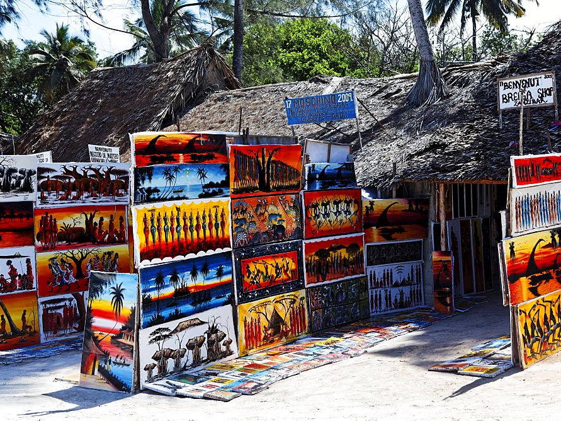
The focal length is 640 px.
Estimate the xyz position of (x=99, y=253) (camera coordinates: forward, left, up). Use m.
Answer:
(9.81, 2.74, -0.65)

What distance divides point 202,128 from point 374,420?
1142cm

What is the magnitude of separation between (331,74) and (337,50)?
2043mm

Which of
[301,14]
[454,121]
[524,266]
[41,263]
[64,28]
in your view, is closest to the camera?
[524,266]

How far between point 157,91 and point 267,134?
4.19m

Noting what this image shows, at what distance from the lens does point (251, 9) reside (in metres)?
23.2

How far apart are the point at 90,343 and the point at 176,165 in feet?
7.10

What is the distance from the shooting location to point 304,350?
326 inches

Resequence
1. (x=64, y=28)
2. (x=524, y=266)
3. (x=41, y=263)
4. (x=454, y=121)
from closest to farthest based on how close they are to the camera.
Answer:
(x=524, y=266), (x=41, y=263), (x=454, y=121), (x=64, y=28)

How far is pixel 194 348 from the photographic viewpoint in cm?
741

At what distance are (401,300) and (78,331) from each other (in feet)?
16.7

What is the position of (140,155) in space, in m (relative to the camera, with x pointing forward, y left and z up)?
(6.99, 1.52, 0.59)

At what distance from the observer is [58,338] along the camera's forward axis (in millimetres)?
9389

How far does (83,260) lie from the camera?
9627mm

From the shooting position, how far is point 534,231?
7.18 meters

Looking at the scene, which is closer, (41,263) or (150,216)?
(150,216)

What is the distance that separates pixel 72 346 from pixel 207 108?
9135mm

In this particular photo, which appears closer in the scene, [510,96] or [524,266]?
[524,266]

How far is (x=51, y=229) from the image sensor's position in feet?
30.4

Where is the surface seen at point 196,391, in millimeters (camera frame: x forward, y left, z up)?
(6609, 858, -1850)

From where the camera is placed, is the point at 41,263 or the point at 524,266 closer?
the point at 524,266

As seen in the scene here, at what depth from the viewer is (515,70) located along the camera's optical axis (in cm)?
1284

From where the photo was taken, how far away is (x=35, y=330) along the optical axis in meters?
9.16
